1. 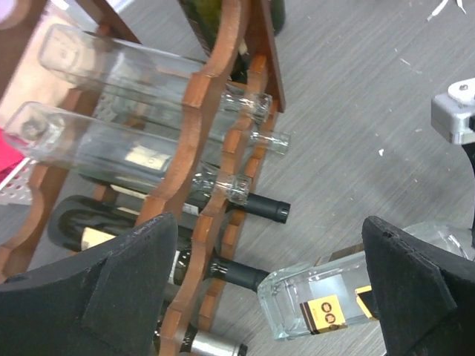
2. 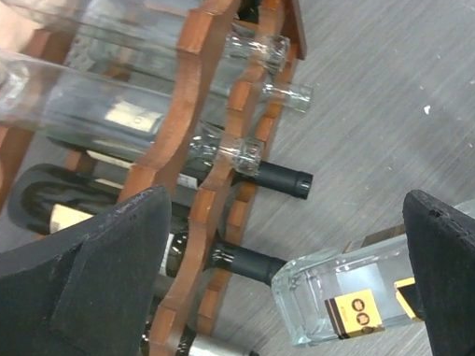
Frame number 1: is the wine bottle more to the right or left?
left
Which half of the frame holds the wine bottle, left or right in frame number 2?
left
